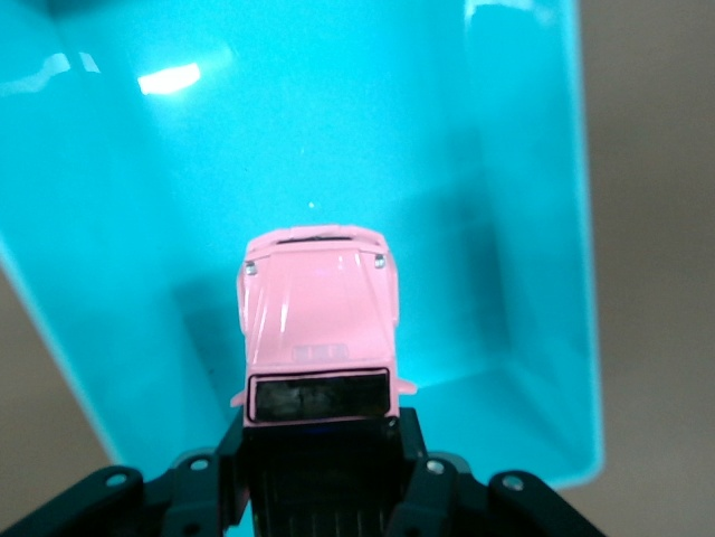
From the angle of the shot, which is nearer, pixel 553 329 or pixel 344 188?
pixel 553 329

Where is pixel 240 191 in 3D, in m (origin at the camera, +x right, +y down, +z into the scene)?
(-0.074, -0.049, 0.268)

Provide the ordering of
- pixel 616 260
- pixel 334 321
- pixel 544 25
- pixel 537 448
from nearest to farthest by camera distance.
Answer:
pixel 334 321 → pixel 544 25 → pixel 537 448 → pixel 616 260

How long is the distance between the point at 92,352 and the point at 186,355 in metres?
0.084

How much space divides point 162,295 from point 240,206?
0.250 ft

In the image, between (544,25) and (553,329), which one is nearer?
(544,25)

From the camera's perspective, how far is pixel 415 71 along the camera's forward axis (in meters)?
0.250

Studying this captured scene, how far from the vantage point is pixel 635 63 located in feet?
0.828

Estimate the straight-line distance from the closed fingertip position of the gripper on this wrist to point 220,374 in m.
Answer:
0.171

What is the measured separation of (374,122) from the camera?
10.18 inches

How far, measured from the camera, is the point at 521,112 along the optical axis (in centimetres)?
20.9

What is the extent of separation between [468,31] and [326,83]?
0.085m

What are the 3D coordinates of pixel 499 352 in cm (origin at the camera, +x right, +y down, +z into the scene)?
(10.2, 6.0, 31.5)

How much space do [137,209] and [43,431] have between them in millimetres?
189

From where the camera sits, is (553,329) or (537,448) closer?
(553,329)

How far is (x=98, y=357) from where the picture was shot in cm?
21.1

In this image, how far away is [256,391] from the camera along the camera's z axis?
0.131m

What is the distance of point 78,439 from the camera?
12.50 inches

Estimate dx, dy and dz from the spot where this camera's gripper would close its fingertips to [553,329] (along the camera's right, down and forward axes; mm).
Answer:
(115, -28, 69)

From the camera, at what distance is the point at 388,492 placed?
129 mm

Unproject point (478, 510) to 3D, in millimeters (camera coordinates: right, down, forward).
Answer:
(29, 58, 104)

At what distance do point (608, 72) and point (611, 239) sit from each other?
0.345 feet

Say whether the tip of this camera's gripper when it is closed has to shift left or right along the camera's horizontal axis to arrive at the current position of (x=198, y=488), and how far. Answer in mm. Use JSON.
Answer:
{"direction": "left", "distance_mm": 29}

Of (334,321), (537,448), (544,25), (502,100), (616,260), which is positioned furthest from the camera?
(616,260)

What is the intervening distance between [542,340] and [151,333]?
0.231 meters

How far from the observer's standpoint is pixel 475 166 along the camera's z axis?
0.882 feet

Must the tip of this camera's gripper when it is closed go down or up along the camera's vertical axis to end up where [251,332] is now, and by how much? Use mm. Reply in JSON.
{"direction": "up", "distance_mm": 40}
